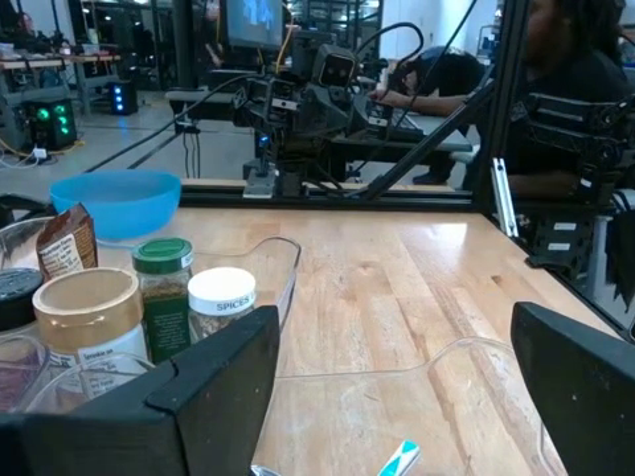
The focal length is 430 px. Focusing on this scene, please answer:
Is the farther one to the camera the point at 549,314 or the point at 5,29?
the point at 5,29

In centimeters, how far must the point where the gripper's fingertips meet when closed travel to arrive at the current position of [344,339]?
32.4

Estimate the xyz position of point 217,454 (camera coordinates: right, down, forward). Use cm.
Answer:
(-1.7, 3.7, 7.3)

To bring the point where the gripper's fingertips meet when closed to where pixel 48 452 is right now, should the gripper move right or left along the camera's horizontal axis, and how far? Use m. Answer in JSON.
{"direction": "left", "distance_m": 0.043}

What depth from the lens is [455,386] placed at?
361 millimetres

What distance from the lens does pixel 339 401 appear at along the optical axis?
344mm

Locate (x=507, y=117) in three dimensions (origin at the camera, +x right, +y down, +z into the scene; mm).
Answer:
(327, -208, 713)

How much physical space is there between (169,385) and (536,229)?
33.70 inches

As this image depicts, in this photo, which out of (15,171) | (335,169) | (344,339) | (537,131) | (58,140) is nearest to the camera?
(344,339)

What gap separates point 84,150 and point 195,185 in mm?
4159

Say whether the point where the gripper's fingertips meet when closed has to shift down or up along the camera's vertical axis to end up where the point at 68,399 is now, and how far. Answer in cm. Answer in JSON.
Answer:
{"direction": "down", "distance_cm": 8.1}

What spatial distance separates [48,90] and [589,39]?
4692mm

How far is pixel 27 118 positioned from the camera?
4.064 m

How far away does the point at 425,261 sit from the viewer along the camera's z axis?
0.590m

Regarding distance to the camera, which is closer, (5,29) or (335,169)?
(335,169)

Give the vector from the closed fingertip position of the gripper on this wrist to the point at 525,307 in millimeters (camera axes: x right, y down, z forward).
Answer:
(30, -4, -11)

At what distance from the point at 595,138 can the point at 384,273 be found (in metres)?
0.496

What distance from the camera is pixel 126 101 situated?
16.999 feet

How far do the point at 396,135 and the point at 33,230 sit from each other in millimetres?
741

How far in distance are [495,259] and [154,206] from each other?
494 millimetres

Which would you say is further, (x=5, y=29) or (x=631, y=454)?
(x=5, y=29)

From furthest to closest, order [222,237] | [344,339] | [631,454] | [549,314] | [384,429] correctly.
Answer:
[222,237] → [344,339] → [384,429] → [549,314] → [631,454]

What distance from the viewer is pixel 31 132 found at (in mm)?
4097

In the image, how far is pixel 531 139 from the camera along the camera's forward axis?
81.1 centimetres

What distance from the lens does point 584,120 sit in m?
0.715

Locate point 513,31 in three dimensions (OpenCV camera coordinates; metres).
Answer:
(0.318, -0.335, 0.667)

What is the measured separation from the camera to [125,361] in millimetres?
277
